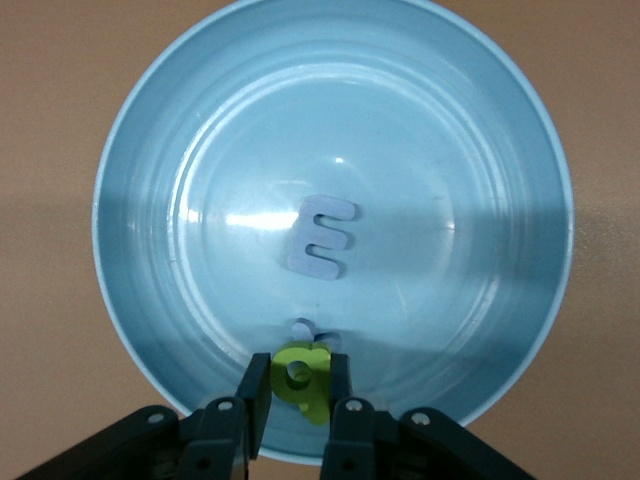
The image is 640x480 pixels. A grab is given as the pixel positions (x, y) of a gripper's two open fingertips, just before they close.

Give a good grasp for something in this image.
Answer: [[273, 224], [369, 248]]

